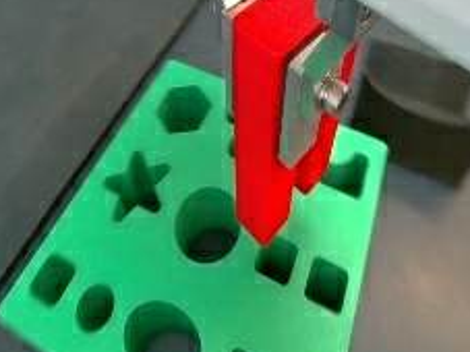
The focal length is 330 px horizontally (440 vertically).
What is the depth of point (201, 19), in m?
0.471
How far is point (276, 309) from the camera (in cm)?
22.6
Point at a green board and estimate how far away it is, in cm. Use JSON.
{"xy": [133, 259], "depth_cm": 24.5}
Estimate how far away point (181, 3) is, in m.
0.479
